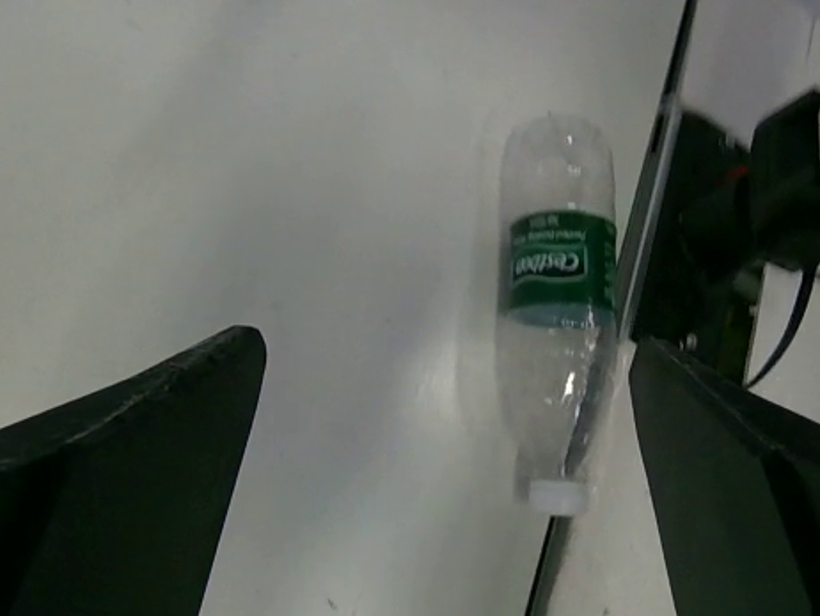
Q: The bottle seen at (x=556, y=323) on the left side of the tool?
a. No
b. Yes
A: a
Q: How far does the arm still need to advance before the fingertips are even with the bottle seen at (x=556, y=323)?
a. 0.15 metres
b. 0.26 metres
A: a
